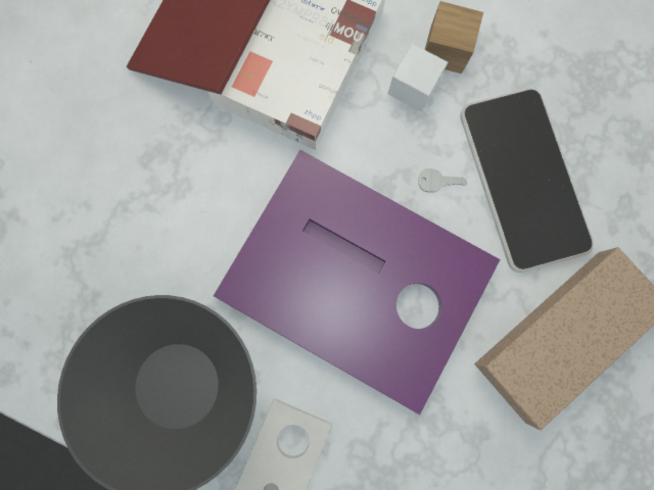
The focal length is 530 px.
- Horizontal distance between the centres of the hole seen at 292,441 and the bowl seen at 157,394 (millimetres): 99
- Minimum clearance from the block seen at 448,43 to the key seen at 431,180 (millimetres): 90
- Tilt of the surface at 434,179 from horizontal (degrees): 0
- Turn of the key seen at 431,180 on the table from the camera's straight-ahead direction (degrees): 89
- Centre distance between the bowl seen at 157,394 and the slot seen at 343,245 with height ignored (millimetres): 169
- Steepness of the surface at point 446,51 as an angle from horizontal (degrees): 89
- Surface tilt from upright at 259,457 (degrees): 90
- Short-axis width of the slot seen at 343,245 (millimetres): 12
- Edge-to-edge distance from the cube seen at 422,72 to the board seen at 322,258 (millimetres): 83
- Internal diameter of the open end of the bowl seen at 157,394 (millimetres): 131
